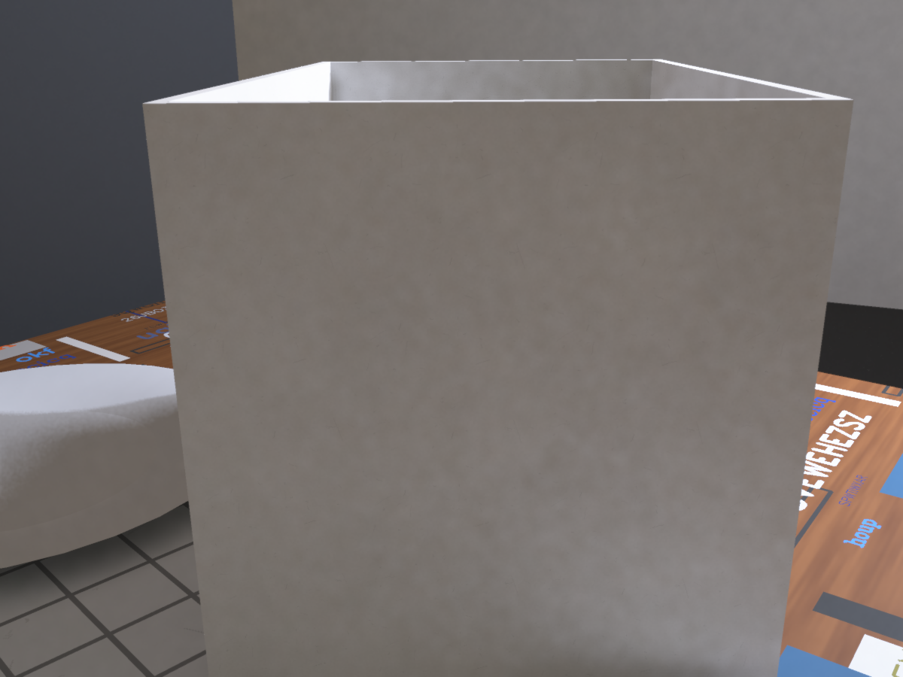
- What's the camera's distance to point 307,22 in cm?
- About 405.2cm
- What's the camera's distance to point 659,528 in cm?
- About 29.8cm
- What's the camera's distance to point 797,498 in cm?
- About 29.3cm
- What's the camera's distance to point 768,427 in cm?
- About 28.5cm
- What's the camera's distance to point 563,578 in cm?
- About 30.6cm
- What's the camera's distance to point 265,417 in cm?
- About 29.0cm
